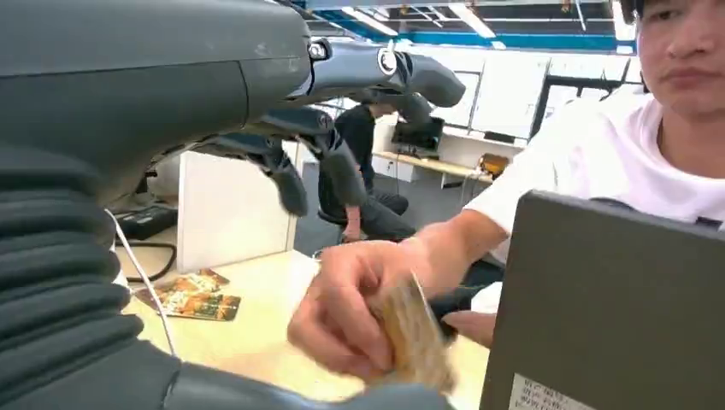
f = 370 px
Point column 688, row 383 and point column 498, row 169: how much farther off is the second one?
2.329 m
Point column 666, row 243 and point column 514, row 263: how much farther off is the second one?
0.033 m
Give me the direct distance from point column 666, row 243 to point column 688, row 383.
0.055 m
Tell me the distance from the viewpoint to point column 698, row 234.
0.112 m
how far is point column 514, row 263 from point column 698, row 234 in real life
0.059 m
